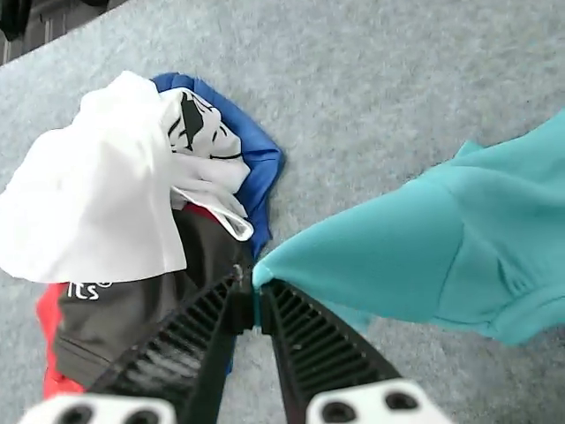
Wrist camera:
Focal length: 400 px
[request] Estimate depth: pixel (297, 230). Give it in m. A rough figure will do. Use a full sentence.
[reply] Measured from the camera, pixel (297, 230) is 0.32 m away.
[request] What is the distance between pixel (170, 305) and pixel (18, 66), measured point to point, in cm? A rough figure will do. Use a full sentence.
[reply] Pixel (18, 66) lies at a distance from pixel (170, 305) of about 42 cm.
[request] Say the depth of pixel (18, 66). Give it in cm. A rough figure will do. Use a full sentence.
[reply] The distance between the lens and pixel (18, 66) is 50 cm.
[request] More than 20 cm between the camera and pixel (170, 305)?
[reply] Yes.
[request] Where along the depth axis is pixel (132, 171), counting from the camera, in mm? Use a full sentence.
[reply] Measured from the camera, pixel (132, 171) is 264 mm away.
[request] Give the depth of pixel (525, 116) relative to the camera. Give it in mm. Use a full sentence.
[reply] The distance between the lens and pixel (525, 116) is 291 mm.
